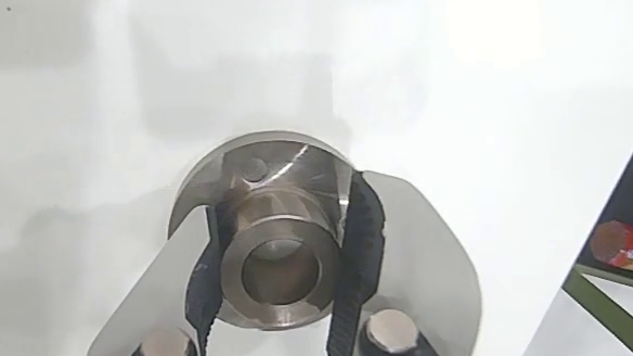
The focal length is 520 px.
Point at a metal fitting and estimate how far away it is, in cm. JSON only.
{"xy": [276, 190], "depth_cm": 12.4}
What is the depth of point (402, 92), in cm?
13.1
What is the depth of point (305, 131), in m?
0.13
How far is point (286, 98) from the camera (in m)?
0.13
